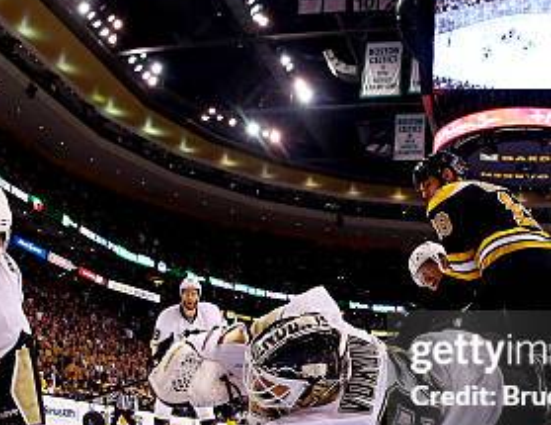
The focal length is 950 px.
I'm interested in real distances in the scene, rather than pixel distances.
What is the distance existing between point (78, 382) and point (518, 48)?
9.54 m

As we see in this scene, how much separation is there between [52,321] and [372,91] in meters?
6.97

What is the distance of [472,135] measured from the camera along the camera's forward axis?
783 centimetres

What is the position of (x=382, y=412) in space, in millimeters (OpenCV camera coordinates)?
(271, 506, 2417)

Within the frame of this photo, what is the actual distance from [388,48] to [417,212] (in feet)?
28.2

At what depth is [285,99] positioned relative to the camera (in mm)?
15697

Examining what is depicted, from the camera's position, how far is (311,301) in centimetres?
235

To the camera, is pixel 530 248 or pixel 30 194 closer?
pixel 530 248

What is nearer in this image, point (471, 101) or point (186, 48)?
point (471, 101)

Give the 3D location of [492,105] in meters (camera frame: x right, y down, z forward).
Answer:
(1.77, -0.87, 7.75)

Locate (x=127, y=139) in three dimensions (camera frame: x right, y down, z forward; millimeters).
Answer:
(-2376, -1173, 15314)

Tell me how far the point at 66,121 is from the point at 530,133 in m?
8.36

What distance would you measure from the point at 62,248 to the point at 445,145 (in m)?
9.65

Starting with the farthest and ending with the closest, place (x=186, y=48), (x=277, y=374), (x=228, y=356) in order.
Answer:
(x=186, y=48) → (x=228, y=356) → (x=277, y=374)

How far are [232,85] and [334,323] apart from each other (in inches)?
518

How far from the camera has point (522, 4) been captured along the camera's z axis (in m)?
7.69

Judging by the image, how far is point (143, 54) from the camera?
13.5 metres

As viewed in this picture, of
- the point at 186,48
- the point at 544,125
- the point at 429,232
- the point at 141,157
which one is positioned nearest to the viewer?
the point at 544,125

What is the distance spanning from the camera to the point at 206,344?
2748 mm

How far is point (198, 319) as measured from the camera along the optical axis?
23.5 ft

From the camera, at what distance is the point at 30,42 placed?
12.6m

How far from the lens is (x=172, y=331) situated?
722cm
